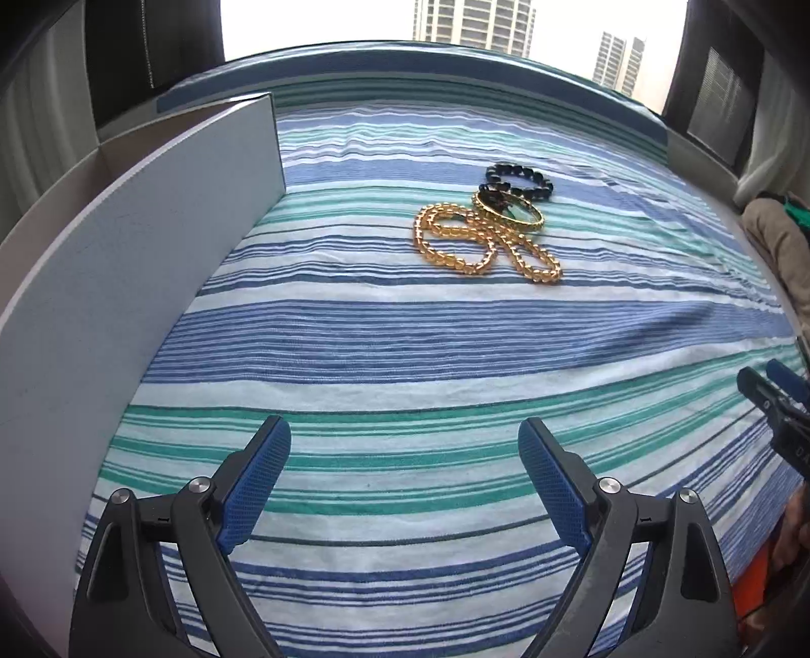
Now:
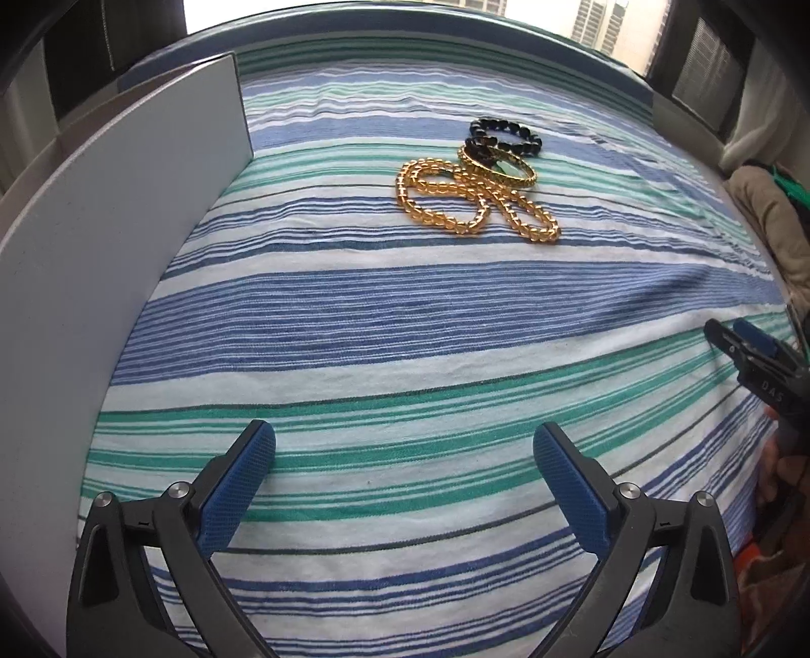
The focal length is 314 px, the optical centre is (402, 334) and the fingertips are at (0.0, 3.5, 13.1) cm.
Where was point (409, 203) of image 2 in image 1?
[424, 244]
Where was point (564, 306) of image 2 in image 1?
[560, 341]
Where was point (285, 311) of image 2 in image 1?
[308, 333]
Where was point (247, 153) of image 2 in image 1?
[280, 188]
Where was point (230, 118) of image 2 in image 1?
[265, 155]
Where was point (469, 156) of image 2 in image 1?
[481, 202]
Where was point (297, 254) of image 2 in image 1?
[321, 285]
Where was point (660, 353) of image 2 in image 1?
[654, 386]
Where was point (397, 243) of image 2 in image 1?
[411, 280]
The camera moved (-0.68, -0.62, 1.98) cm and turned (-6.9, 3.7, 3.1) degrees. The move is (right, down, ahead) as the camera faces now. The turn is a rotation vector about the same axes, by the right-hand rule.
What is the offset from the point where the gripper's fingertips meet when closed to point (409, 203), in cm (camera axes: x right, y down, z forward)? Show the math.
Same point in image 1: (424, 244)
Lens distortion: small
Without the rotation = (424, 244) rotated by (6.9, -3.7, -3.1) degrees = (398, 201)
Disparity in x = 398 − 409 = -11 px
Pixels from centre = 398 − 402 = -4 px
Depth = (focal length × move right − pixels from centre × move ahead) / disparity = (314 × (-0.68) − (-4) × 1.98) / (-11) = (-213.52 − (-7.92)) / (-11) = -205.6 / (-11) = 18.7 cm
Right of the camera ≈ 0.5 cm
Down from the camera ≈ -8.4 cm
From the fingertips = (right, down, depth) − fingertips = (0.5, -8.4, 18.7) − (0.0, 3.5, 13.1) = (0.5, -11.9, 5.6) cm
If I closed now, would that point be between the fingertips? no
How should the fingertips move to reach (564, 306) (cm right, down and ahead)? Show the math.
Same point in image 1: (560, 341)
Lens distortion: large, but it has little effect on this depth
Without the rotation = (560, 341) rotated by (6.9, -3.7, -3.1) degrees = (535, 296)
Disparity in x = 535 − 564 = -29 px
Pixels from centre = 535 − 402 = 133 px
Depth = (focal length × move right − pixels from centre × move ahead) / disparity = (314 × (-0.68) − 133 × 1.98) / (-29) = (-213.52 − 263.34) / (-29) = -476.86 / (-29) = 16.4 cm
Right of the camera ≈ 9.4 cm
Down from the camera ≈ -1.6 cm
From the fingertips = (right, down, depth) − fingertips = (9.4, -1.6, 16.4) − (0.0, 3.5, 13.1) = (9.4, -5.1, 3.3) cm
If I closed now, would that point be between the fingertips? no
